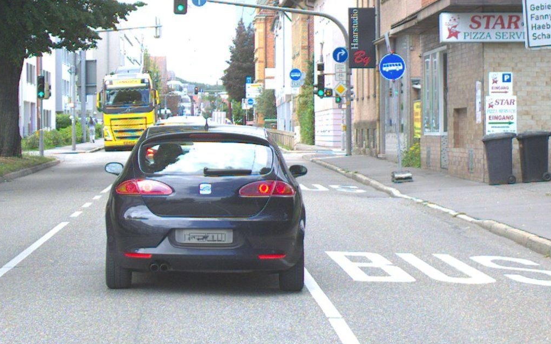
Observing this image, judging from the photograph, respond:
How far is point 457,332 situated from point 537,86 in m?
26.7

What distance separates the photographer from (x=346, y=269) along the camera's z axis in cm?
1876

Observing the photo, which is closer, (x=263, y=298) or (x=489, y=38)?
(x=263, y=298)

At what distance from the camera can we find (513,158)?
38716 millimetres

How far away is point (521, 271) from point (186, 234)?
488cm

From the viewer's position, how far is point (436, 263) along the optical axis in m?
19.4

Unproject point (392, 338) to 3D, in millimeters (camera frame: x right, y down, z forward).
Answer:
(809, 1143, 12946)

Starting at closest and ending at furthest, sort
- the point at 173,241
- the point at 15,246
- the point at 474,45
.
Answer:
the point at 173,241 → the point at 15,246 → the point at 474,45

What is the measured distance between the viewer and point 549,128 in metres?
38.7

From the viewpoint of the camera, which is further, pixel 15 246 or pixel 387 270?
pixel 15 246

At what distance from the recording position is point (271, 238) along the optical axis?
50.2 feet

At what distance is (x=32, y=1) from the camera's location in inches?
2198

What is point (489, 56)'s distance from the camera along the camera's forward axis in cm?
4086

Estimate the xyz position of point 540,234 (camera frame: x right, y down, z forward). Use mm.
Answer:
(3314, 782, 23422)

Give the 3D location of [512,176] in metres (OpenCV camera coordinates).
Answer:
(4.89, 0.10, 38.73)

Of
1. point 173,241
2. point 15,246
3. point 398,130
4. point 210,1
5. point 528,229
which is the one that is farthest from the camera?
point 210,1

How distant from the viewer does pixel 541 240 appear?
2321 centimetres

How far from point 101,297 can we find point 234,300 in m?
1.16

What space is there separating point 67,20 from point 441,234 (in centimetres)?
3868

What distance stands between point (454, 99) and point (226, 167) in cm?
3113

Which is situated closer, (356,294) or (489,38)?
(356,294)

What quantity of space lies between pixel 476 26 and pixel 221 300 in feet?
81.8

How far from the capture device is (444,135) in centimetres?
4941
